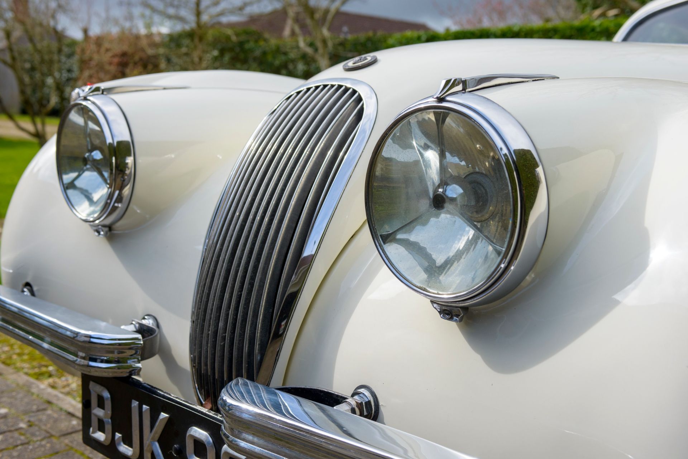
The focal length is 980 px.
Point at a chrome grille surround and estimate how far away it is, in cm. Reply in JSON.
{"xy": [272, 230], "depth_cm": 121.0}
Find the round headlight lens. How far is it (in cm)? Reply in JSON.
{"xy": [441, 204], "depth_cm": 100.8}
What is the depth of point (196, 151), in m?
1.46
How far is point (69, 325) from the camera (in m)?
1.26
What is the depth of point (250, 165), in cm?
130.0
